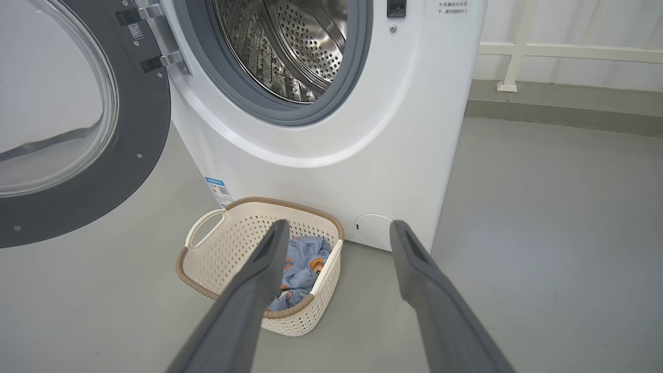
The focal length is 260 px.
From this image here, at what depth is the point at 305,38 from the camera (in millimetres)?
588

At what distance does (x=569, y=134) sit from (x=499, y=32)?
408mm

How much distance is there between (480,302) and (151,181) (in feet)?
3.36

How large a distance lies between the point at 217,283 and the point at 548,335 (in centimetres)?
59.0

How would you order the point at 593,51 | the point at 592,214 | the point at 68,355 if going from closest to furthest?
the point at 68,355, the point at 592,214, the point at 593,51

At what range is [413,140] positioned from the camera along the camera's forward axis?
0.35 m

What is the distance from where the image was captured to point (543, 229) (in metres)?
0.55

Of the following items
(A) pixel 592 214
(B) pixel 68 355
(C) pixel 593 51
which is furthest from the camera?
(C) pixel 593 51

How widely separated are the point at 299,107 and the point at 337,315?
0.38 m

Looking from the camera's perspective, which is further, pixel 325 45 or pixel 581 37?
pixel 581 37

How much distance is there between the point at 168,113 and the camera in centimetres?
44.8

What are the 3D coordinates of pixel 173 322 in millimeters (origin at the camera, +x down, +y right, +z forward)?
(269, -306, 491)

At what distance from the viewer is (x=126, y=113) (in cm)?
39.4

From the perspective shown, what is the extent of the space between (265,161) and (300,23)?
334 millimetres

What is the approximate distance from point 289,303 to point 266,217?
8.21 inches

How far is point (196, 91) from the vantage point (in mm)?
479

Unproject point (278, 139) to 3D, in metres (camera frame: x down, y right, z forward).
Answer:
(-0.086, -0.096, 0.475)

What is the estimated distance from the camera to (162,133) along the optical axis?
0.45m

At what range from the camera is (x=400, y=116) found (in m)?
0.33

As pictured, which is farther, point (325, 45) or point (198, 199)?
point (198, 199)

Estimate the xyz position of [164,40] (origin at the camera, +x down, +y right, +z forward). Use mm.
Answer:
(-241, -274, 412)

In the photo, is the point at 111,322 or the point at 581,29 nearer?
the point at 111,322

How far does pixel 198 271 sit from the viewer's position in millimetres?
471
